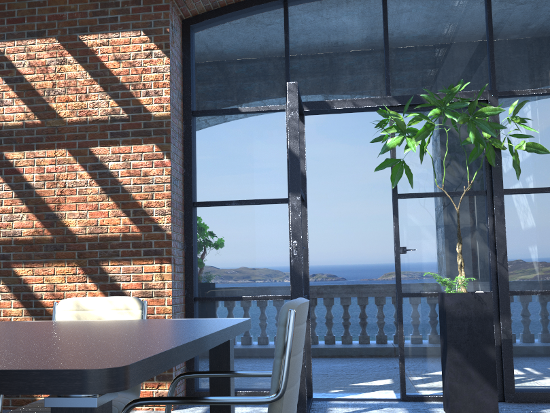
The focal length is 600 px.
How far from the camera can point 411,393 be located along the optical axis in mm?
4925

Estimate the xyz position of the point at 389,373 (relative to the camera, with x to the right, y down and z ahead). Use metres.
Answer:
(1.21, 1.78, 6.36)

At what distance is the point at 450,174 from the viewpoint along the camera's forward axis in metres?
5.11

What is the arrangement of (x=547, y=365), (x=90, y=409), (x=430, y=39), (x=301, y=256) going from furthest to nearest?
1. (x=430, y=39)
2. (x=547, y=365)
3. (x=301, y=256)
4. (x=90, y=409)

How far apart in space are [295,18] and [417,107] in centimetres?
146

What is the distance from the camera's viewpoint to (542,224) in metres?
4.98

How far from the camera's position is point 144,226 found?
192 inches

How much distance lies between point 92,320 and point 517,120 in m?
3.34

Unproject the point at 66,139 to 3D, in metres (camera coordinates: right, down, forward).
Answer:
(-1.74, -0.56, 5.04)

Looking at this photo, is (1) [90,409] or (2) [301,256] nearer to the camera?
(1) [90,409]

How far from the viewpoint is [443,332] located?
441cm

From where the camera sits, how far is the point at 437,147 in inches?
203

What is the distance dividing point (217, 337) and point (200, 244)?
3.20 m

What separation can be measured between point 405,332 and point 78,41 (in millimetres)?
3685

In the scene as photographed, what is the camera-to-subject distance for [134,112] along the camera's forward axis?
4998mm

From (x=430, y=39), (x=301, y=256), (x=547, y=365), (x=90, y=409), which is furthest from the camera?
(x=430, y=39)

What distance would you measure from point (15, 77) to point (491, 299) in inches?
167

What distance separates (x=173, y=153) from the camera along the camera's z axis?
16.4 feet

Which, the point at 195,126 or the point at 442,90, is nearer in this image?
the point at 442,90

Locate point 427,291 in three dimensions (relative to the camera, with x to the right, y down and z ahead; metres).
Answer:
(1.26, 0.71, 5.01)

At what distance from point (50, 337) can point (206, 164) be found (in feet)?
11.4

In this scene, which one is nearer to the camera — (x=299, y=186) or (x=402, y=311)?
(x=299, y=186)

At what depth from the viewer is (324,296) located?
8.40 meters
